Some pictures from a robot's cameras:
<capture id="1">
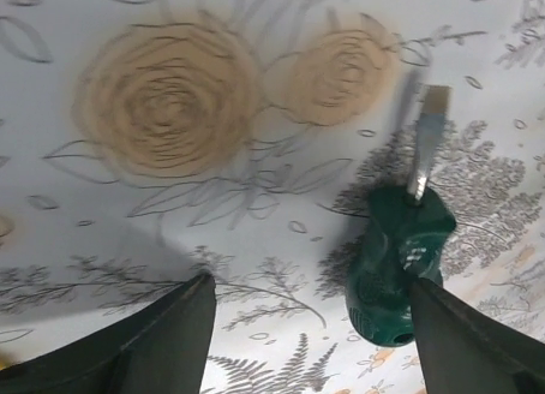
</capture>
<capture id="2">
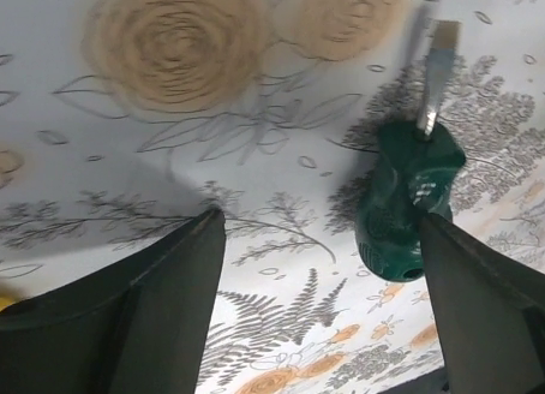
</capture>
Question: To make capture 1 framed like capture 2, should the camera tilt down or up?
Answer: down

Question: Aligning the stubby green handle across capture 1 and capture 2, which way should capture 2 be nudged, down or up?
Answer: down

